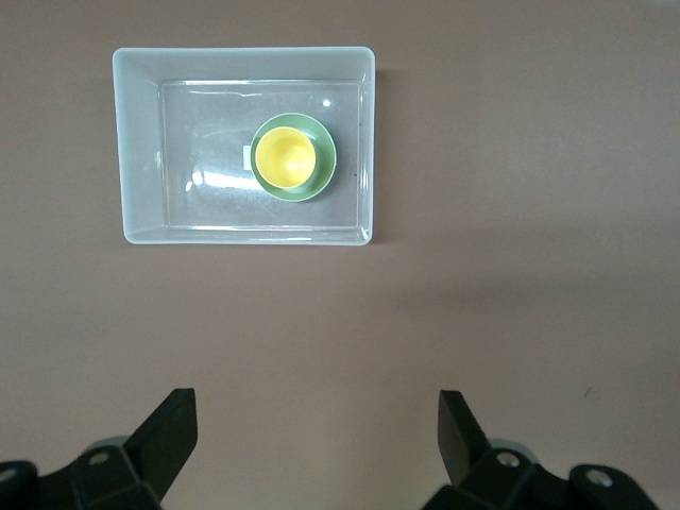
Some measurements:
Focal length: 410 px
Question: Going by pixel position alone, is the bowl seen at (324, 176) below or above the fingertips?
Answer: Above

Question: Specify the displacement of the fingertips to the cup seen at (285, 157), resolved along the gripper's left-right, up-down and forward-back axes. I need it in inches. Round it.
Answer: Left: 3 in, up: 6 in and forward: 15 in

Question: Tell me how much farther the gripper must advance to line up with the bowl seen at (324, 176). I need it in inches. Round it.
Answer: About 16 in

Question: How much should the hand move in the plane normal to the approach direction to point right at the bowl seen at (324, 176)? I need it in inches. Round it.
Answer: Left: 1 in and up: 5 in

